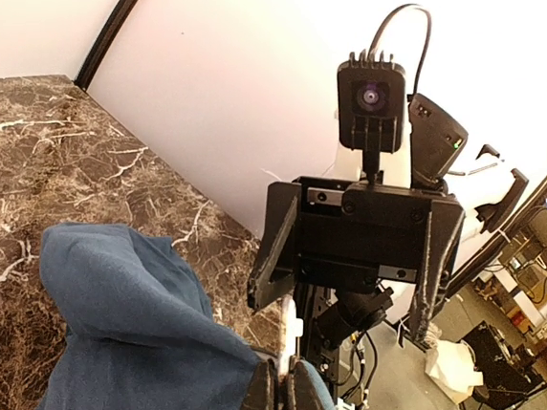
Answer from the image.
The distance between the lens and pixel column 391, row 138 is 16.6 cm.
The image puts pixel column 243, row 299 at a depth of 49.7 cm.
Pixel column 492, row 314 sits 479.8 cm from the camera.
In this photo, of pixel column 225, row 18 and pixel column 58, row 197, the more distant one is pixel column 225, row 18.
